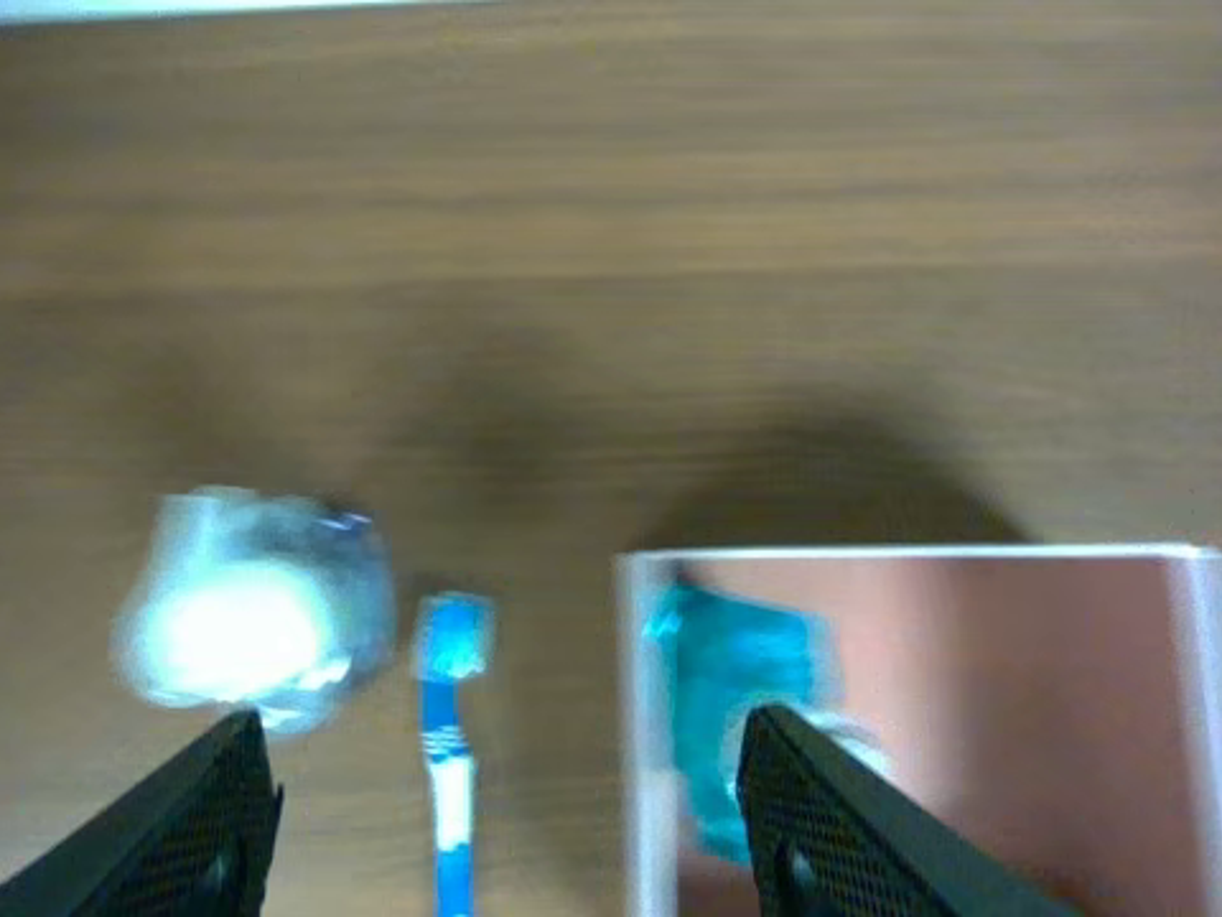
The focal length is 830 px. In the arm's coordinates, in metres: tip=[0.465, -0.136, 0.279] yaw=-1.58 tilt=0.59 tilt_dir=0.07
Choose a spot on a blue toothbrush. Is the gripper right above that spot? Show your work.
Blue toothbrush: at (451, 742)
Spot straight below the gripper: (543, 617)
Gap right in the image ≈ -0.040 m
Gap up in the image ≈ -0.056 m
Image right, in the arm's axes = (cos(yaw), sin(yaw)) = (cos(-1.58), sin(-1.58)) = (-0.009, -1.000)
Image up, in the arm's axes = (-sin(yaw), cos(yaw)) = (1.000, -0.009)
Move = gap right × image right + gap up × image up = -0.040 × (-0.009, -1.000) + (-0.056) × (1.000, -0.009) = (-0.056, 0.041) m
New position = tip + move = (0.465, -0.136) + (-0.056, 0.041) = (0.409, -0.095) m
Length of the move = √((-0.056)² + 0.041²) = 0.069 m
Lined up (within 0.02 m)? 0.069 ≥ 0.02, so no
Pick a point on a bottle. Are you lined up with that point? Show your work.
Bottle: at (235, 612)
Spot straight below the gripper: (543, 617)
Gap right in the image ≈ -0.089 m
Gap up in the image ≈ 0.007 m
Image right, in the arm's axes = (cos(yaw), sin(yaw)) = (cos(-1.58), sin(-1.58)) = (-0.009, -1.000)
Image up, in the arm's axes = (-sin(yaw), cos(yaw)) = (1.000, -0.009)
Move = gap right × image right + gap up × image up = -0.089 × (-0.009, -1.000) + 0.007 × (1.000, -0.009) = (0.008, 0.089) m
New position = tip + move = (0.465, -0.136) + (0.008, 0.089) = (0.473, -0.047) m
Length of the move = √(0.008² + 0.089²) = 0.089 m
Lined up (within 0.02 m)? 0.089 ≥ 0.02, so no
